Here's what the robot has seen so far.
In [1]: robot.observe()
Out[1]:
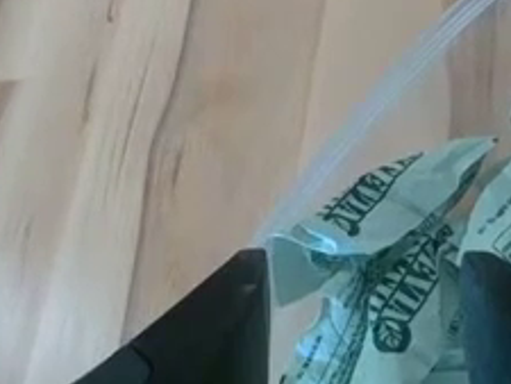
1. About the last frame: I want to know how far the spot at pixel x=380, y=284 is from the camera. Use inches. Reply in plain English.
The distance between the lens and the spot at pixel x=380, y=284 is 5.9 in.
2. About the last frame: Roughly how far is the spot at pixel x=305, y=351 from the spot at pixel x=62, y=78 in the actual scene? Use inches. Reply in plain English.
The vector from the spot at pixel x=305, y=351 to the spot at pixel x=62, y=78 has a length of 6.3 in.
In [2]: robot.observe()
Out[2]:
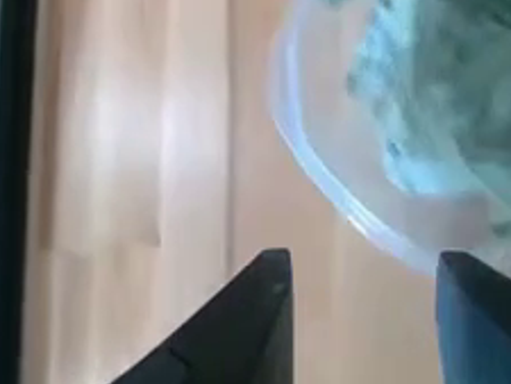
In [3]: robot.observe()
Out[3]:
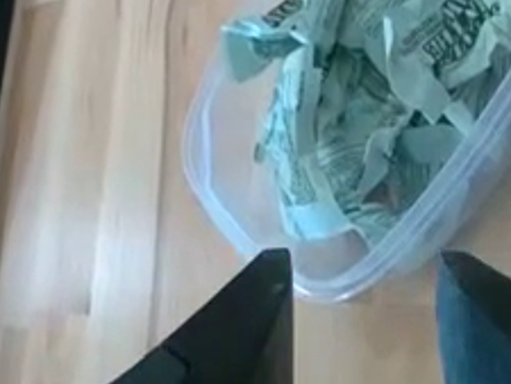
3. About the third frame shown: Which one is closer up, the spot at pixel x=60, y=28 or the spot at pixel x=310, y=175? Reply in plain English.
Checking the spot at pixel x=60, y=28 against the spot at pixel x=310, y=175, the one with less depth is the spot at pixel x=310, y=175.
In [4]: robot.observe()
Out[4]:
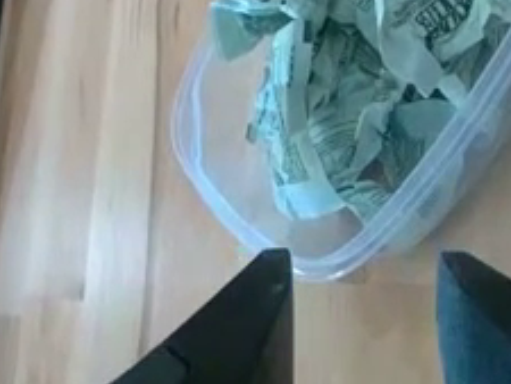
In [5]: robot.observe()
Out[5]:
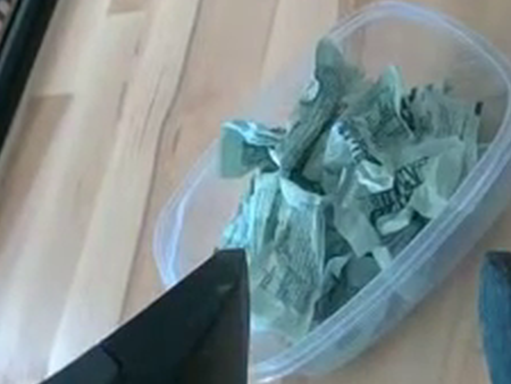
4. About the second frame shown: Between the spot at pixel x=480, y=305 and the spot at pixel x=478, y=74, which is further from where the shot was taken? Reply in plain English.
Between the spot at pixel x=478, y=74 and the spot at pixel x=480, y=305, the more distant from the lens is the spot at pixel x=478, y=74.
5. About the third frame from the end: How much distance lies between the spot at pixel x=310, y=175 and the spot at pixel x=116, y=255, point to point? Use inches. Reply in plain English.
The 3D distance between the spot at pixel x=310, y=175 and the spot at pixel x=116, y=255 comes to 5.5 in.
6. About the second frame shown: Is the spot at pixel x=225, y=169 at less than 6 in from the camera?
No.
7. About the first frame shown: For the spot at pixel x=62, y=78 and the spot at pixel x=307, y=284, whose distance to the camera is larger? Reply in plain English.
Between the spot at pixel x=62, y=78 and the spot at pixel x=307, y=284, the one lying at greater depth is the spot at pixel x=62, y=78.
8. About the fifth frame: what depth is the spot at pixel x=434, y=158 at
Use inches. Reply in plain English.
The estimated depth of the spot at pixel x=434, y=158 from the camera is 9.8 in.
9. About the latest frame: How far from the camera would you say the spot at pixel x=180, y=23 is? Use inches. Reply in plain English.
The spot at pixel x=180, y=23 has a depth from the camera of 16.3 in.
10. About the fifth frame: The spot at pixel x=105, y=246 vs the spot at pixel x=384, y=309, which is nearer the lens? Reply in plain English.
Looking at the spot at pixel x=105, y=246 and the spot at pixel x=384, y=309, what sits nearer the lens is the spot at pixel x=384, y=309.
